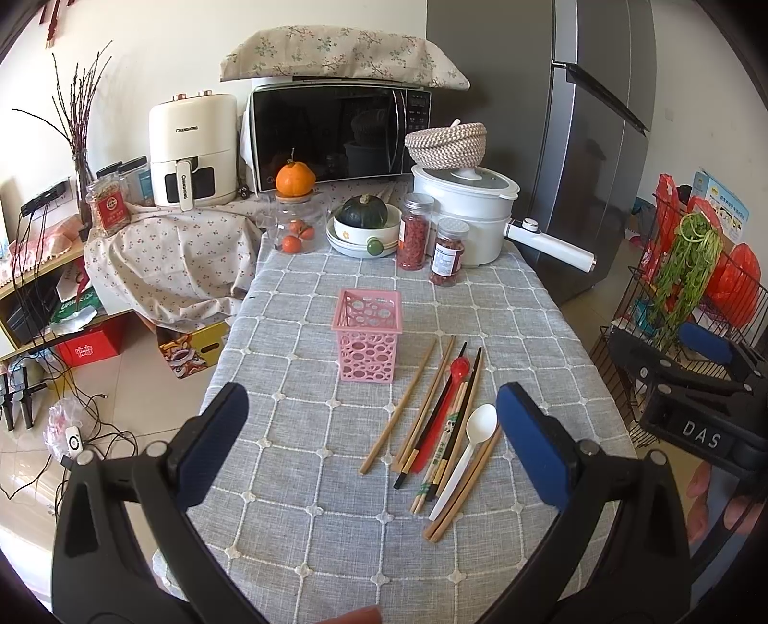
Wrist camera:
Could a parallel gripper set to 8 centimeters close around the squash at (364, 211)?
no
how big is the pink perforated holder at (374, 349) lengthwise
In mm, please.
about 118 millimeters
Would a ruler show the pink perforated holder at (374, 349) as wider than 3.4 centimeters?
yes
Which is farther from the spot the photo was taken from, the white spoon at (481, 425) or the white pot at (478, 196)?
the white pot
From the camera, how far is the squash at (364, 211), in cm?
about 59 centimeters
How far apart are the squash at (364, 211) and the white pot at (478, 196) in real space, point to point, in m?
about 0.23 meters
